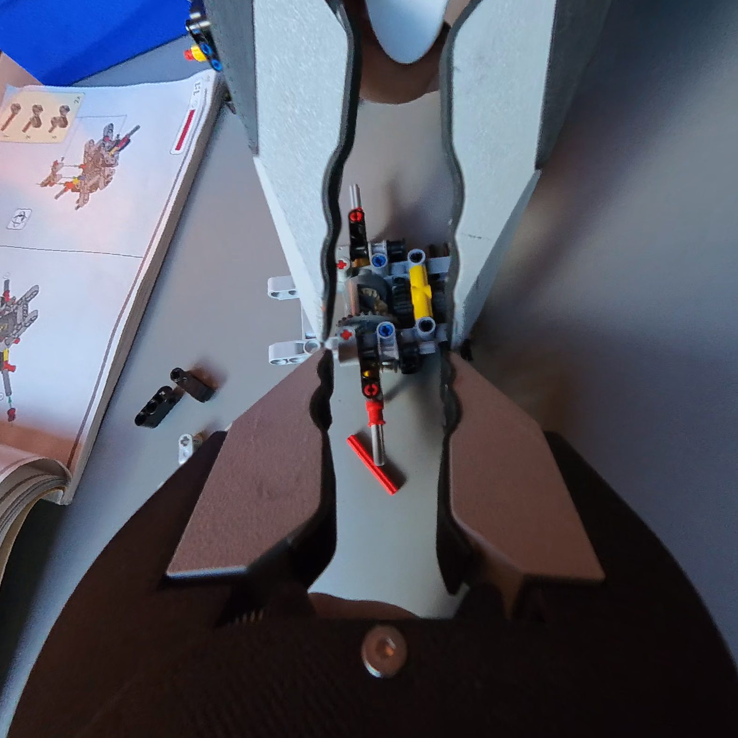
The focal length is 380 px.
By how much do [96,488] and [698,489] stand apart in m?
0.27

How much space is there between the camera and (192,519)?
7.2 cm

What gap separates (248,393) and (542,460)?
0.15 metres

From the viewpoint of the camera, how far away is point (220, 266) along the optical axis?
21.9 centimetres

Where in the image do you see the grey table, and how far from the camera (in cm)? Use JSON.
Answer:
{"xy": [667, 280], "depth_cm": 15.1}

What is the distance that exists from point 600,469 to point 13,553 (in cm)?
28.2

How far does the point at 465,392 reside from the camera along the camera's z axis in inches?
4.14

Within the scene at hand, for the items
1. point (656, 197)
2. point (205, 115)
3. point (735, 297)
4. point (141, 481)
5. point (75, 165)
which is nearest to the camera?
point (735, 297)

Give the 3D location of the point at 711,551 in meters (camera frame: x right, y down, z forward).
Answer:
(0.119, 0.064, 0.120)

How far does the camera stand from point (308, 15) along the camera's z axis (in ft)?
0.33

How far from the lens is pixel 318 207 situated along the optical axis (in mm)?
120

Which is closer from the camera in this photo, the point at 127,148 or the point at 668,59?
the point at 668,59

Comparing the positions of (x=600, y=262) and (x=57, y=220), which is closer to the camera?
(x=600, y=262)

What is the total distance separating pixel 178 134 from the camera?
255 mm

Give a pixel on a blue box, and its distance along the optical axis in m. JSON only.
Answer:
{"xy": [62, 4], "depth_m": 0.267}

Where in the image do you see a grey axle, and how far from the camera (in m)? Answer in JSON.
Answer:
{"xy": [379, 440], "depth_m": 0.148}

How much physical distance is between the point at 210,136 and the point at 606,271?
246mm

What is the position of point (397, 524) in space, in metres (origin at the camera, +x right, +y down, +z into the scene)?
(0.012, 0.065, 0.151)

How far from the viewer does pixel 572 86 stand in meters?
0.10

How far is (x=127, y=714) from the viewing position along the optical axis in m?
0.04
